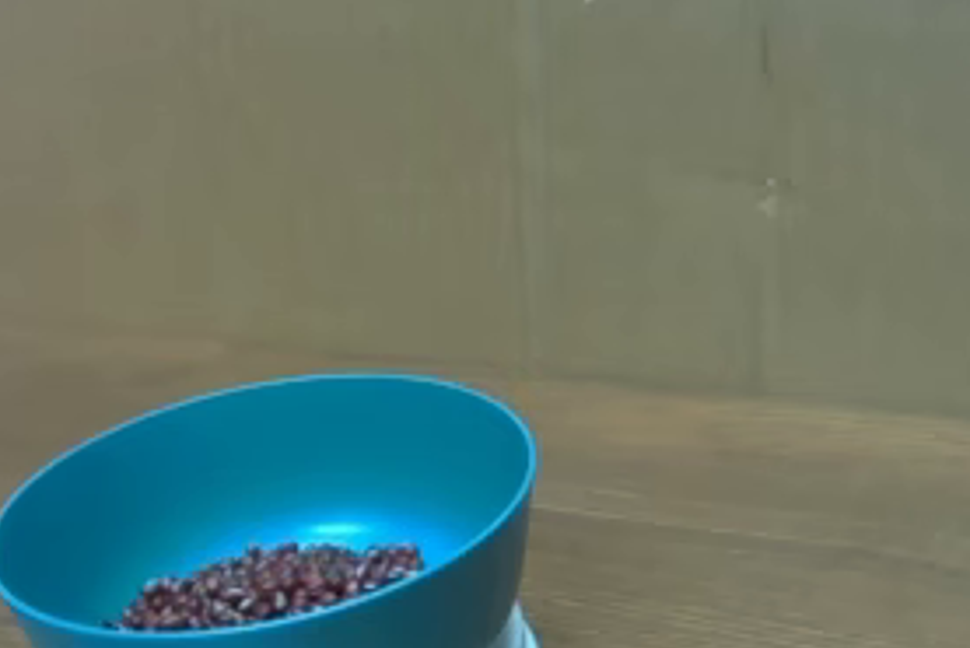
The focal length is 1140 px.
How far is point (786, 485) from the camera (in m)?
0.56
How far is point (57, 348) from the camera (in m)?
0.81
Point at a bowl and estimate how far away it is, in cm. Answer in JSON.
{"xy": [344, 460], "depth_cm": 43.5}
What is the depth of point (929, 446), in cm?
58.9
